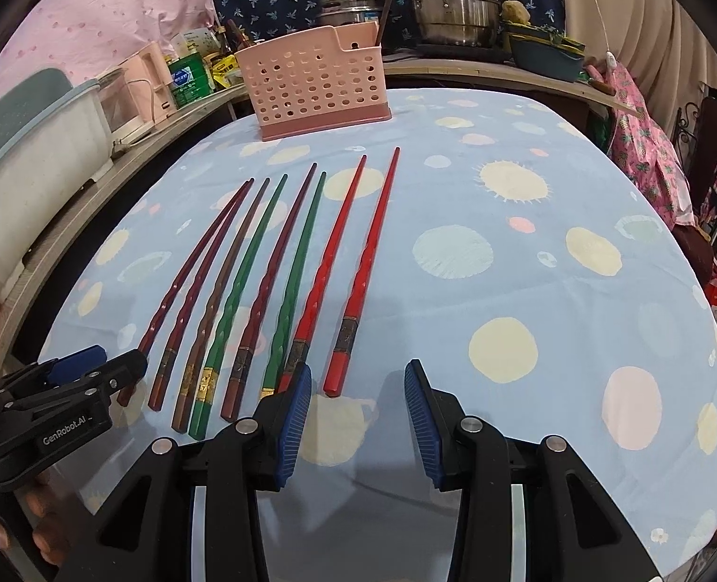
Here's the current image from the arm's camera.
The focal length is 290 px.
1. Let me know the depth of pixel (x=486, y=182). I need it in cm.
21.2 centimeters
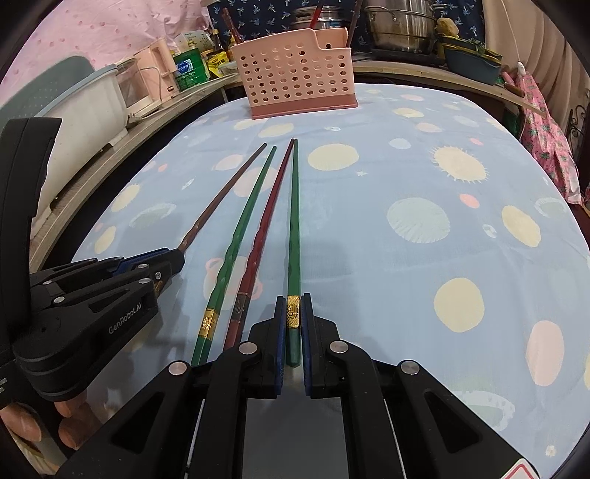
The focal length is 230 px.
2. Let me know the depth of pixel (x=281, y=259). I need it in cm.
15.2 centimeters
